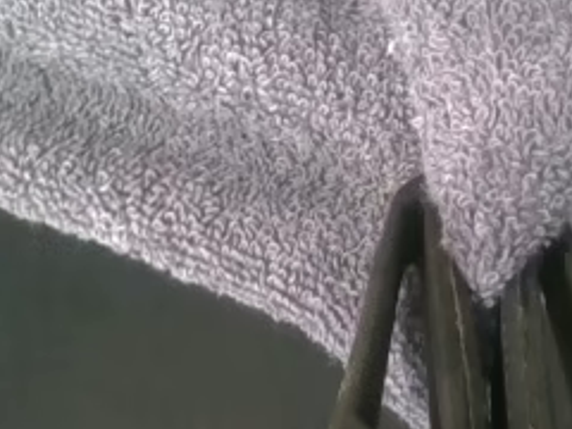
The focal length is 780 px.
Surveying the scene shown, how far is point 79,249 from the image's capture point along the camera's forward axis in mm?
272

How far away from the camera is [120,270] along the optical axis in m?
0.268

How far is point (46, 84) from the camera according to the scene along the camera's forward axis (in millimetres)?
188

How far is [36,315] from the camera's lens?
29.3 centimetres

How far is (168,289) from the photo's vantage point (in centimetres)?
26.3

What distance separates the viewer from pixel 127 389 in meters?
0.288

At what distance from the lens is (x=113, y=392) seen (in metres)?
0.291

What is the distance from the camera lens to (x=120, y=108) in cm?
18.2
